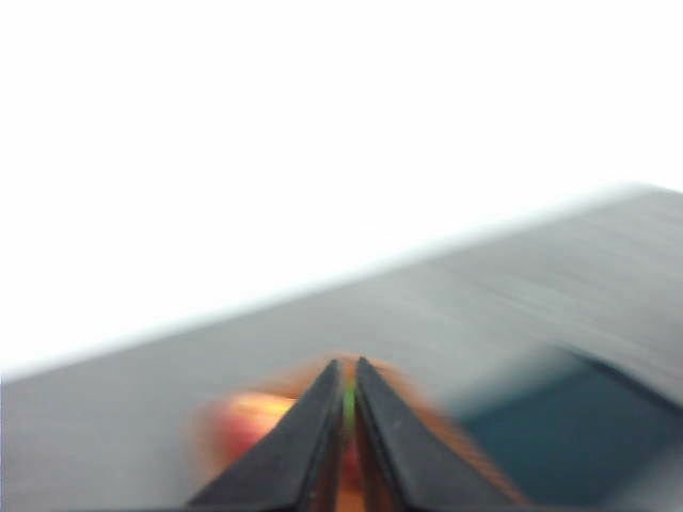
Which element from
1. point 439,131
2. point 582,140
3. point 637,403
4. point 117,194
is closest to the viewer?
point 637,403

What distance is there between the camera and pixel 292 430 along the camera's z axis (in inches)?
3.43

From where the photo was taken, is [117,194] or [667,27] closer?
[117,194]

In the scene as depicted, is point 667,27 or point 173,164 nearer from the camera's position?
point 173,164

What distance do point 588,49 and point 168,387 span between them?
0.87m

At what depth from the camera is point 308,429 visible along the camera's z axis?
0.285 feet

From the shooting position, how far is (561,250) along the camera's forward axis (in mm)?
835

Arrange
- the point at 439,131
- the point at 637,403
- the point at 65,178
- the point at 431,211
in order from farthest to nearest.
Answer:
the point at 431,211 > the point at 439,131 > the point at 65,178 > the point at 637,403

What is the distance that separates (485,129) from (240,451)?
2.189 ft

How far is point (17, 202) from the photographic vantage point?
1.877ft

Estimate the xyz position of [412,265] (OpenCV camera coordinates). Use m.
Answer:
(0.108, 0.015, 0.828)

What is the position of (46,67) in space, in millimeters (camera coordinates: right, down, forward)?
(-329, -205, 527)

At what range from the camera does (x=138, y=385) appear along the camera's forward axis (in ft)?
1.96

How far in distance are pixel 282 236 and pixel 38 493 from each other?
44.1cm

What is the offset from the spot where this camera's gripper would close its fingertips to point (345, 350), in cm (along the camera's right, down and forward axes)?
(-0.6, 9.2, 50.4)

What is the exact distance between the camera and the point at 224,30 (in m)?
0.59

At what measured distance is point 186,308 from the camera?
734mm

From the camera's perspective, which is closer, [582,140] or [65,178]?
[65,178]

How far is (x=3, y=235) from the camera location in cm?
58.0

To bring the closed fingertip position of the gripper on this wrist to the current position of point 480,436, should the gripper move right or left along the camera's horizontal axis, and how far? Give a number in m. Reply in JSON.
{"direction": "right", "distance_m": 0.130}

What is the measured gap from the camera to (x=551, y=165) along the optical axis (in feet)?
3.09

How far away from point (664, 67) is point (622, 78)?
109mm

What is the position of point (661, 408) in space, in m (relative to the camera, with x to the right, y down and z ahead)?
(0.320, 0.156, 0.500)

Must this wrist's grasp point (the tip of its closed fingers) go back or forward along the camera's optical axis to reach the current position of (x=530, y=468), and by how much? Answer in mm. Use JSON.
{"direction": "forward", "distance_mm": 326}

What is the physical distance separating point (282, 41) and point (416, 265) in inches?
16.03

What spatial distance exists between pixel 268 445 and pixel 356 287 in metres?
0.69

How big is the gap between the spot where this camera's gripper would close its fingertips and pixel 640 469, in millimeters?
443
